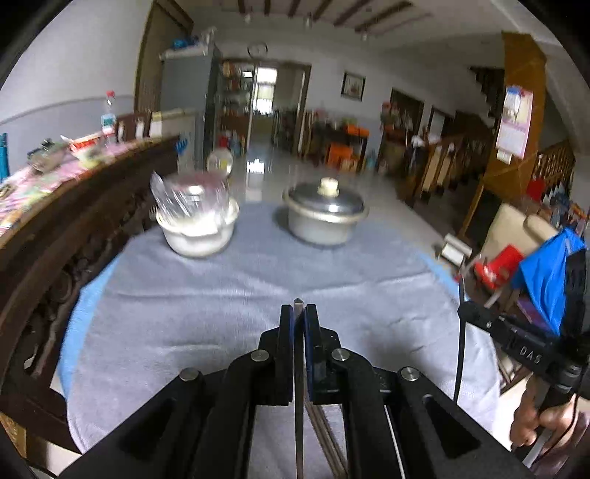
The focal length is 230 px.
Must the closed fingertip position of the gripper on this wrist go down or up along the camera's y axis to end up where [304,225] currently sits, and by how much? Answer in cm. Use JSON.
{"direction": "up", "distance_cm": 9.9}

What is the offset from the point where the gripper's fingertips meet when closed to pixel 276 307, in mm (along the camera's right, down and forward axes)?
(-31, 58, 245)

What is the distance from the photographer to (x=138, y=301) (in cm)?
32.1

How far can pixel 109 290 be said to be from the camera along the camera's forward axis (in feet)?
1.05

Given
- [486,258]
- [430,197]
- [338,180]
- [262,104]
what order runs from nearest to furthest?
[486,258] → [430,197] → [338,180] → [262,104]

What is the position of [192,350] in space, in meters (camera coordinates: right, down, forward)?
(-0.146, 0.140, 0.278)

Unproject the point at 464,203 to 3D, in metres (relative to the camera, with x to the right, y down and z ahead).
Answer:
(2.257, -0.652, 2.332)

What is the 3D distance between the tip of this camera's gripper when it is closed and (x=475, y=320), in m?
0.17

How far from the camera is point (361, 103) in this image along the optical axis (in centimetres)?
382.8

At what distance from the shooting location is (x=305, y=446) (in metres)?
0.19

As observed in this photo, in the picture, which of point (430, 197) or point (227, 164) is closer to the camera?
point (227, 164)

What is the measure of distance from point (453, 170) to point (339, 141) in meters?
2.15

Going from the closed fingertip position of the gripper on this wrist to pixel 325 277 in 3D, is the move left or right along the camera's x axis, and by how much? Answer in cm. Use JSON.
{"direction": "right", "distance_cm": 6.2}

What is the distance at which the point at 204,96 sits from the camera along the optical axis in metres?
2.04

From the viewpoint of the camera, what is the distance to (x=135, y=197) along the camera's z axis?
1.646 ft

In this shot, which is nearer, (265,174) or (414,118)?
(265,174)

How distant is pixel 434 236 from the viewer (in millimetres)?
2215

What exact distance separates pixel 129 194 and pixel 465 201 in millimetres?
3363

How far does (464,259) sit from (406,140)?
385.0 cm

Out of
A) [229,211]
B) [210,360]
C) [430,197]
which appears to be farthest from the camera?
[430,197]

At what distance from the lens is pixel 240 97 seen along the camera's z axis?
140.75 inches

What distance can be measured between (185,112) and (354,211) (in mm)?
1991

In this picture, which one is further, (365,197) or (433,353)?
(365,197)

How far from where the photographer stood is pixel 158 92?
1.82m

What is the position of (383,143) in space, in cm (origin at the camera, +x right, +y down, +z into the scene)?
(198.1, -244.2, 436.8)

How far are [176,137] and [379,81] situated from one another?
15.761ft

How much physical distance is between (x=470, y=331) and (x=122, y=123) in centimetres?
178.5
